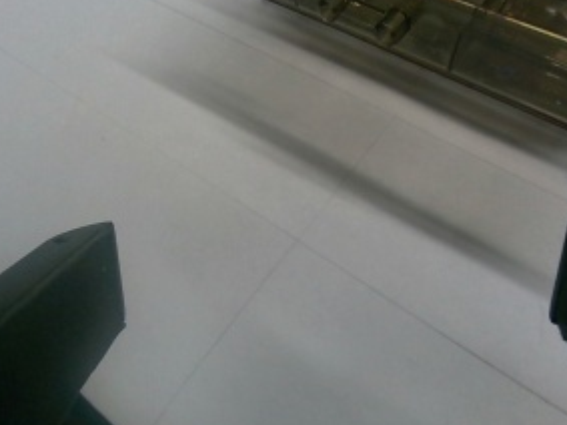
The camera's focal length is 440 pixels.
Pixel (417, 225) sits 21 centimeters from the camera.
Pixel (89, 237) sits 8 centimeters from the camera.
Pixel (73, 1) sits 31 centimeters from the camera.
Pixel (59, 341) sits 7 centimeters from the camera.
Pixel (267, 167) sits 23 centimeters from the camera.
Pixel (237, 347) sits 19 centimeters from the camera.
